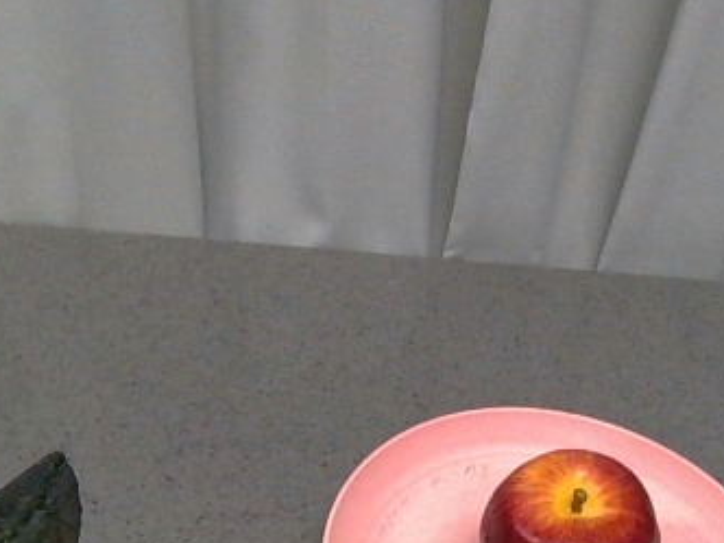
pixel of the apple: (570, 539)
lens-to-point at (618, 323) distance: 657 millimeters
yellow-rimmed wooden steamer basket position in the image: yellow-rimmed wooden steamer basket not visible
